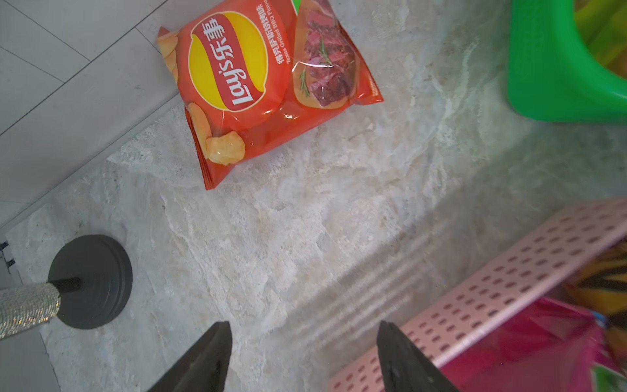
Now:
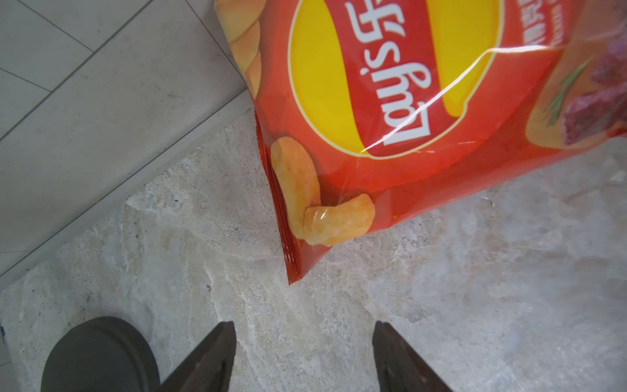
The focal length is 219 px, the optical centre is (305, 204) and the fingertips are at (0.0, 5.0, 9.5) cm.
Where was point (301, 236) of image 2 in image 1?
[207, 156]
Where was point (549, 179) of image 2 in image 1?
[341, 129]
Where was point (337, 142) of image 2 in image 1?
[213, 104]
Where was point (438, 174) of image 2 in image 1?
[269, 121]
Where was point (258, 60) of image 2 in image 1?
[176, 67]
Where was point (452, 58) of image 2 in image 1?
[252, 66]
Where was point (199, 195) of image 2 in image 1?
[156, 150]
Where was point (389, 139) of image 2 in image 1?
[235, 102]
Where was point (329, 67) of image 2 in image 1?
[209, 70]
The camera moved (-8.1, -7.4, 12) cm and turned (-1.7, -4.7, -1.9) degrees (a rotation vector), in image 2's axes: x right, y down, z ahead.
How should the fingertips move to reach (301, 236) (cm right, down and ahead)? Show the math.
In image 1: (207, 156)
Lens distortion: small, but non-square pixels can throw off triangulation
Estimated depth ≈ 11.6 cm
Right of the camera = (x - centre x) * depth / focal length = (301 - 305) * 11.6 / 219 = -0.2 cm
Down from the camera = (y - centre y) * depth / focal length = (236 - 204) * 11.6 / 219 = 1.7 cm
Offset = (right, down, depth) - fingertips = (-0.2, 1.7, 11.6) - (0.0, 5.0, 9.5) = (-0.2, -3.3, 2.1) cm
Would the fingertips close on that exact spot? no
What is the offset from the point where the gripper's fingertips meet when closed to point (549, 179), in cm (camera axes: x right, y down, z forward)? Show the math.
In image 1: (341, 129)
Lens distortion: small
Without the rotation = (341, 129) rotated by (1.7, 4.7, 1.9) degrees = (363, 122)
Disparity in x = 363 - 549 = -186 px
Pixels from centre = 363 - 305 = 58 px
Depth = (focal length * move right - pixels from centre * move ahead) / disparity = (219 * (-8.1) - 58 * 12) / (-186) = (-1773.9 - 696) / (-186) = -2469.9 / (-186) = 13.3 cm
Right of the camera = (x - centre x) * depth / focal length = (549 - 305) * 13.3 / 219 = 14.8 cm
Down from the camera = (y - centre y) * depth / focal length = (179 - 204) * 13.3 / 219 = -1.5 cm
Offset = (right, down, depth) - fingertips = (14.8, -1.5, 13.3) - (0.0, 5.0, 9.5) = (14.8, -6.5, 3.8) cm
Would the fingertips close on that exact spot? no
